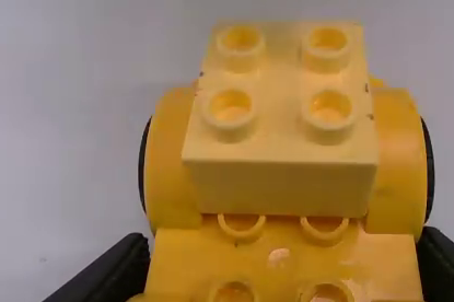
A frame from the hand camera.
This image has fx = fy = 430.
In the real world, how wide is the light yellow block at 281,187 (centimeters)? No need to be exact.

3 cm

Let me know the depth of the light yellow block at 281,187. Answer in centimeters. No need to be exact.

7 cm

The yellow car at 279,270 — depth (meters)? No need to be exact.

0.08 m

